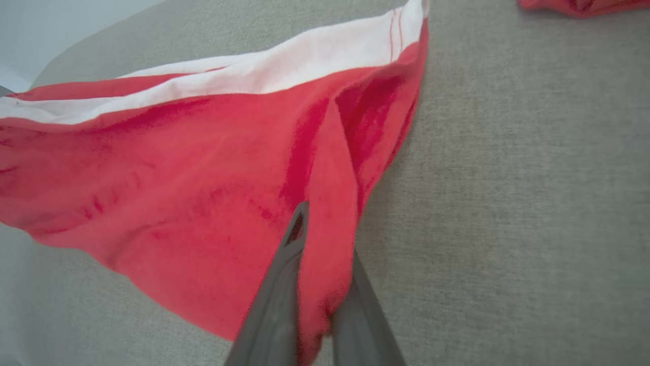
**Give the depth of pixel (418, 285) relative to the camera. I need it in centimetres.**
10.9 cm from the camera.

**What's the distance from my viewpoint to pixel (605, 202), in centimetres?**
Depth: 9.4 cm.

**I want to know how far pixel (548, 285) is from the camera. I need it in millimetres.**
Its depth is about 93 mm.

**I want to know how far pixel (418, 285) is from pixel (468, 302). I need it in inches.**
Roughly 0.8 in.

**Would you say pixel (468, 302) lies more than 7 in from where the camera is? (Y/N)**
N.

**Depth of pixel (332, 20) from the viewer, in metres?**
0.178 m from the camera.

